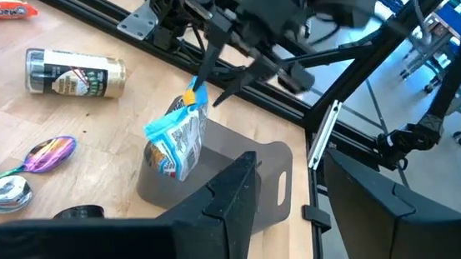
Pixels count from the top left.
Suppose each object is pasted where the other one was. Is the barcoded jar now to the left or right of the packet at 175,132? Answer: right
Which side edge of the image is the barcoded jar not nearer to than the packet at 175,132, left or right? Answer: right
